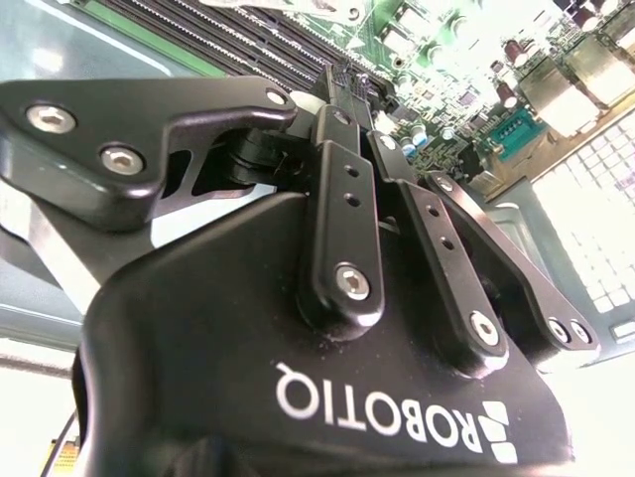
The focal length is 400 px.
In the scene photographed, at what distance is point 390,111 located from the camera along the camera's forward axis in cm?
19.1

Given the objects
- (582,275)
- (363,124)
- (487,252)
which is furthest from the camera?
(582,275)

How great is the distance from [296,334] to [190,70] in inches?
6.50

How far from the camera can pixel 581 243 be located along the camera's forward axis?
0.168 meters

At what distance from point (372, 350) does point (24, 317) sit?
8.2 centimetres

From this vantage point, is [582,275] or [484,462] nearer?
[484,462]

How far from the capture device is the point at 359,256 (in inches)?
3.13

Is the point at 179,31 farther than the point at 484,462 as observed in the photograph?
Yes

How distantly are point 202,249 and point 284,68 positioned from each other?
0.469ft

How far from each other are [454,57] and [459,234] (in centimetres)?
11.0

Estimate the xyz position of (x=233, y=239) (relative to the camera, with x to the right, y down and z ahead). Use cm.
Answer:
(-1.6, 0.1, 7.7)

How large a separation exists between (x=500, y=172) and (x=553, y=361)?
148mm

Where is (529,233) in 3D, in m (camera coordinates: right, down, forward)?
(0.104, -0.002, 0.190)

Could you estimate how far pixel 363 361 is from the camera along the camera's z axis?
6.9 cm

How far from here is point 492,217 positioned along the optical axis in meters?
0.202

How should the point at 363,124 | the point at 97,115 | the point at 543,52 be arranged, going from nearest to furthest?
the point at 97,115
the point at 363,124
the point at 543,52

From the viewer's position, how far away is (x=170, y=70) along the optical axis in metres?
0.182

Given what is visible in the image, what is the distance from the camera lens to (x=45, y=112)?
7.3 centimetres

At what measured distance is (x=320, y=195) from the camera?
9.1cm

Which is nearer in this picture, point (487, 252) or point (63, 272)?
point (63, 272)

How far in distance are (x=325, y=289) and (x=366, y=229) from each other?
2.4 centimetres

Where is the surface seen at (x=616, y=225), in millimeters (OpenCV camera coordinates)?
(123, -5, 159)

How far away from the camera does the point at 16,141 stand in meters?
0.066
